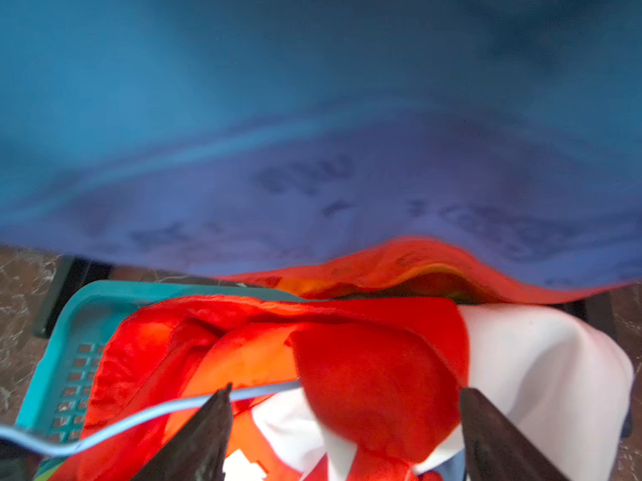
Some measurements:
[INFO] the spot at <201, 400>/the spot at <598, 315> closer to camera: The spot at <201, 400>.
[INFO] sensor-to-spot at <226, 338> distance: 19 cm.
[INFO] lens-to-spot at <256, 389> distance: 16 cm.
[INFO] measured depth of the spot at <40, 400>: 24 cm.
[INFO] the spot at <626, 287> to the spot at <202, 437> depth separation: 16 cm.
[INFO] 3D distance between the spot at <598, 315> and the spot at <40, 400>: 44 cm.
[INFO] the spot at <256, 389> → the spot at <226, 338> length: 4 cm.
